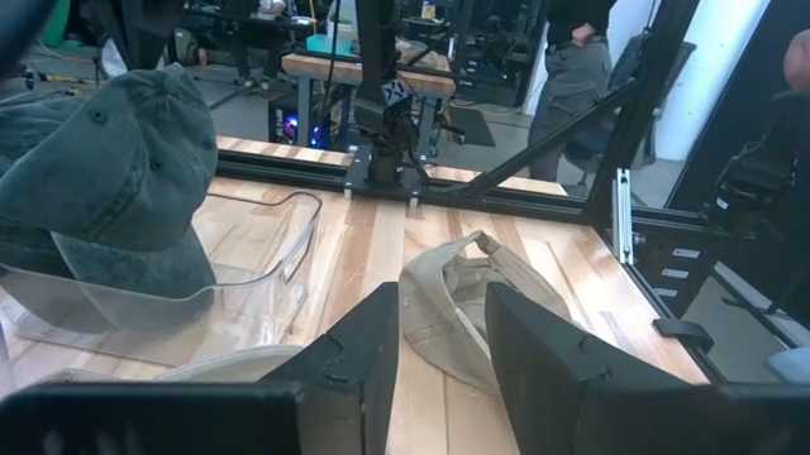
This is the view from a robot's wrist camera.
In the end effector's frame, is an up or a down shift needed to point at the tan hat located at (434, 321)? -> Down
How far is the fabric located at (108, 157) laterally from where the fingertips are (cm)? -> 21.4 centimetres left
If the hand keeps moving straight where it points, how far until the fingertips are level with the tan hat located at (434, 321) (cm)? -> Approx. 23.8 centimetres
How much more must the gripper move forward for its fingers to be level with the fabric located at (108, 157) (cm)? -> Approx. 17.8 centimetres
